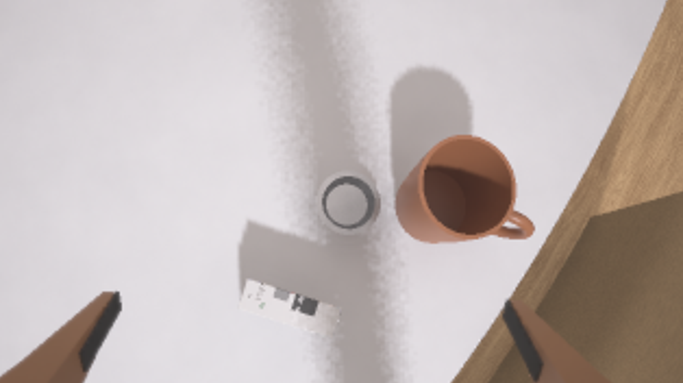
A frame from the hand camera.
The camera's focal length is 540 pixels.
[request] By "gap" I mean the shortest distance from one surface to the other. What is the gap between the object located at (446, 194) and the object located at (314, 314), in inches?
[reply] 3
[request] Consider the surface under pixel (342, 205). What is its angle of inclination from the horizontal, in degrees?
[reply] 1
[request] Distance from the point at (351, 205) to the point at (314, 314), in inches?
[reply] 4
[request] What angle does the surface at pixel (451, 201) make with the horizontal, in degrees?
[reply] 1
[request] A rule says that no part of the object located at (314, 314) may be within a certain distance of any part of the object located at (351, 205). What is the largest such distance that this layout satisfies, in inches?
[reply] 2
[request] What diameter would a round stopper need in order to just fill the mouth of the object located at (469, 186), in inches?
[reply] 3
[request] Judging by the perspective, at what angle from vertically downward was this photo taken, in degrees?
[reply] 13
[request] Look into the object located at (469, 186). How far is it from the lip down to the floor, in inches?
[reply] 3
